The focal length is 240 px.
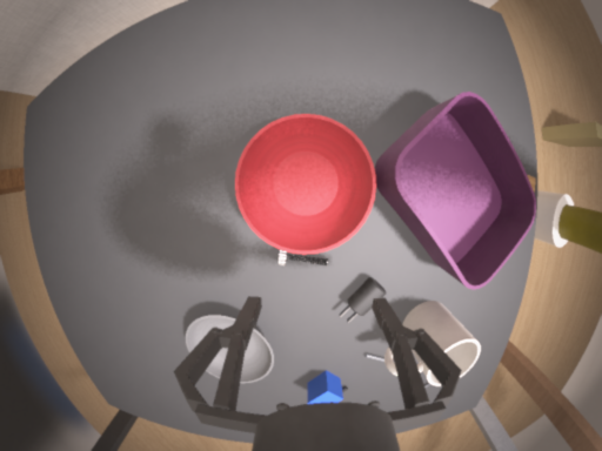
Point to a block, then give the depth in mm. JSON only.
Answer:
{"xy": [325, 389], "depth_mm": 251}

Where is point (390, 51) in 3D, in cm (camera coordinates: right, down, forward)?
(10.2, -19.7, 20.1)

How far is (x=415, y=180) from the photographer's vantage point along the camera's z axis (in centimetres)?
22.8

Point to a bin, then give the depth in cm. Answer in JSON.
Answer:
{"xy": [460, 188], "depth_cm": 22.7}

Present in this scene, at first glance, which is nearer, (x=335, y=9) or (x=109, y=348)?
(x=335, y=9)

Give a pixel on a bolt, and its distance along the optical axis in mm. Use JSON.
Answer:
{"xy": [301, 257], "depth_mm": 238}

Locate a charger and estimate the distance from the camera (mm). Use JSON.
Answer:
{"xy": [363, 298], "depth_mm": 233}

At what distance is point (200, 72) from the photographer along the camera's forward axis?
0.212 m

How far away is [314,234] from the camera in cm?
22.4

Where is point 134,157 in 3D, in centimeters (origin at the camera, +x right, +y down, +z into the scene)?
(-20.6, -8.4, 23.3)

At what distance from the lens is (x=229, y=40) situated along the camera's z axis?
20.3 cm

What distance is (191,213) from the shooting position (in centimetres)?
24.4

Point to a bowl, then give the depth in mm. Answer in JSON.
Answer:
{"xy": [305, 183], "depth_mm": 231}

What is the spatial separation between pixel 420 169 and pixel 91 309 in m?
0.551

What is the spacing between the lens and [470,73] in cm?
19.9

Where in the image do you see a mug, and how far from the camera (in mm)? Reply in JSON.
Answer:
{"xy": [443, 335], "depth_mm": 193}

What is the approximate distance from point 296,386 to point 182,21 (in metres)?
0.533

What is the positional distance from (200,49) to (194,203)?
187 millimetres

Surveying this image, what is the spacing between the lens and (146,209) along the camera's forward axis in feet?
0.804

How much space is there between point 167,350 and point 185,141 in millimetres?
304

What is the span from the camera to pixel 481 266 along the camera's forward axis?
0.207 m

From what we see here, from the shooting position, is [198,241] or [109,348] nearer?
[198,241]
